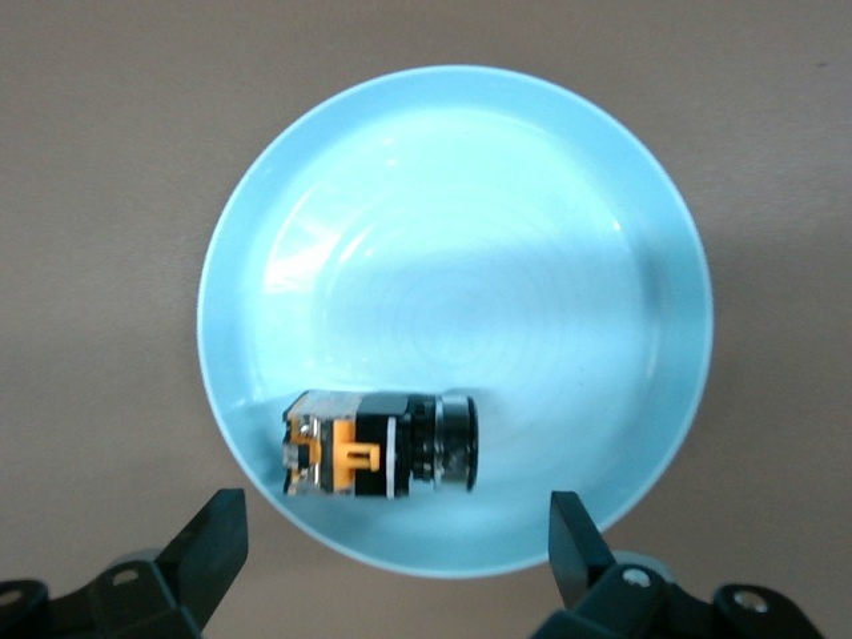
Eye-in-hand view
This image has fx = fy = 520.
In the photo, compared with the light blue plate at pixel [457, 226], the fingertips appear lower.
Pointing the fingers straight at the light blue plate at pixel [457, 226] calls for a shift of 2.0 centimetres to the right and 9.6 centimetres up.
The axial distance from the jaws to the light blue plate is 4.0 centimetres.
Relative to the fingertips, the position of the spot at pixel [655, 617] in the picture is lower.
